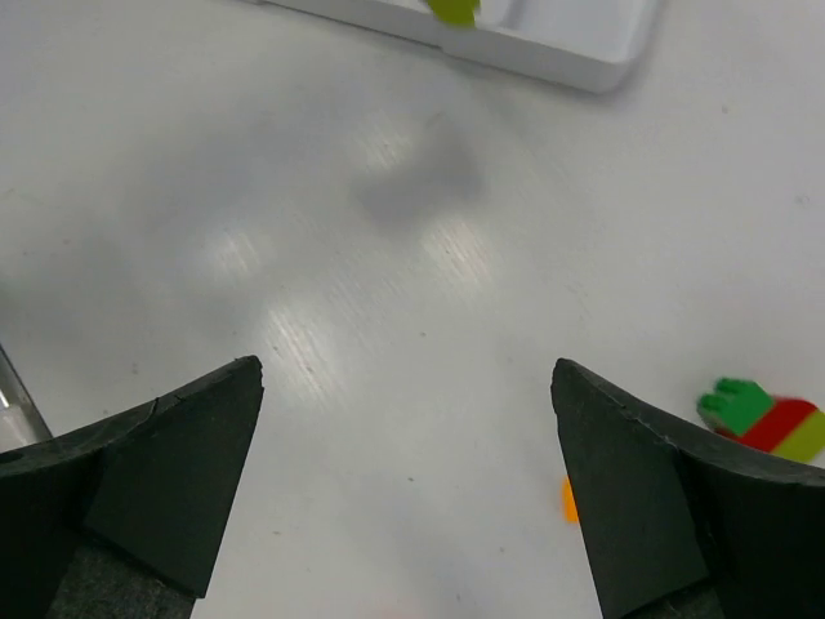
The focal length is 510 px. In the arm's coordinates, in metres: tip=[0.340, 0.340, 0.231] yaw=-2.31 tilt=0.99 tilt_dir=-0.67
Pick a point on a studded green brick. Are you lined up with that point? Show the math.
Studded green brick: pixel (737, 405)
Spot straight below the gripper: (447, 365)
Gap right in the image ≈ 0.183 m
Gap up in the image ≈ -0.023 m
Image right, in the arm's axes = (cos(yaw), sin(yaw)) = (cos(-2.31), sin(-2.31)) = (-0.674, -0.739)
Image up, in the arm's axes = (-sin(yaw), cos(yaw)) = (0.739, -0.674)
Move = gap right × image right + gap up × image up = 0.183 × (-0.674, -0.739) + (-0.023) × (0.739, -0.674) = (-0.140, -0.120) m
Goal = tip + move = (0.340, 0.340) + (-0.140, -0.120) = (0.200, 0.220) m
Distance to move = √((-0.140)² + (-0.120)²) = 0.184 m
Lined up (within 0.02 m)? 0.184 ≥ 0.02, so no
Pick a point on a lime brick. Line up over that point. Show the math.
Lime brick: pixel (803, 444)
Spot straight below the gripper: (447, 365)
Gap right in the image ≈ 0.220 m
Gap up in the image ≈ -0.046 m
Image right, in the arm's axes = (cos(yaw), sin(yaw)) = (cos(-2.31), sin(-2.31)) = (-0.674, -0.739)
Image up, in the arm's axes = (-sin(yaw), cos(yaw)) = (0.739, -0.674)
Move = gap right × image right + gap up × image up = 0.220 × (-0.674, -0.739) + (-0.046) × (0.739, -0.674) = (-0.182, -0.132) m
Goal = tip + move = (0.340, 0.340) + (-0.182, -0.132) = (0.158, 0.208) m
Distance to move = √((-0.182)² + (-0.132)²) = 0.225 m
Already lined up (within 0.02 m)? 0.225 ≥ 0.02, so no
